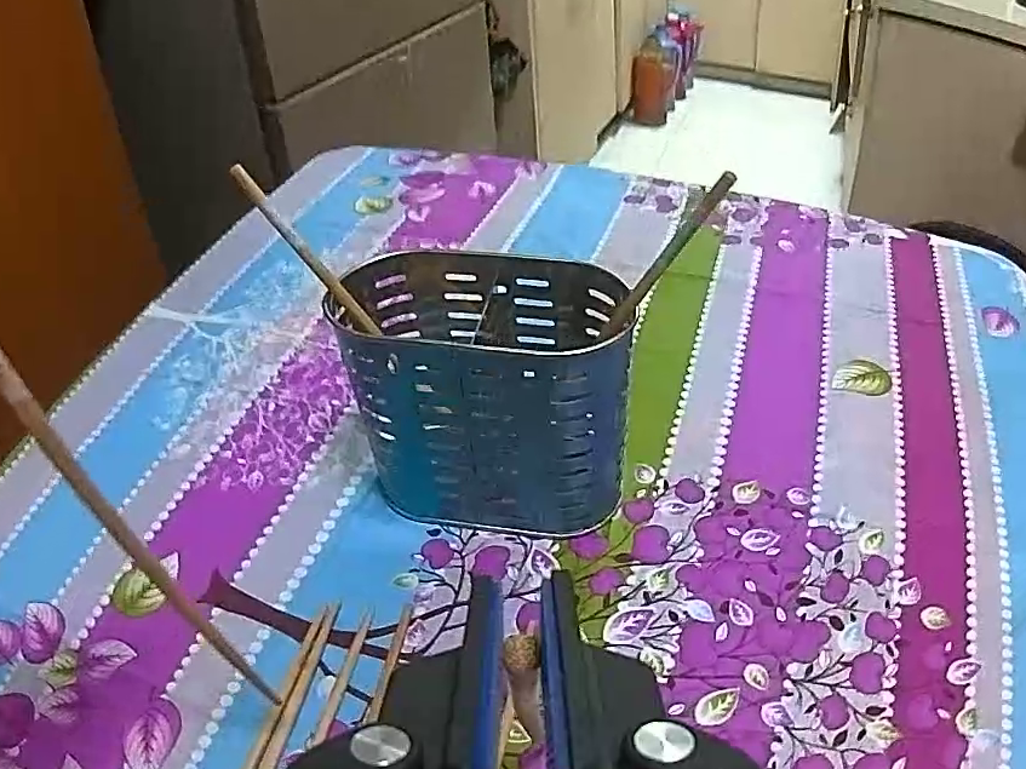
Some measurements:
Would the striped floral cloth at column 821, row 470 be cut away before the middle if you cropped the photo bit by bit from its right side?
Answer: yes
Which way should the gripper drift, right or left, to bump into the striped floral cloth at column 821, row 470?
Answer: right
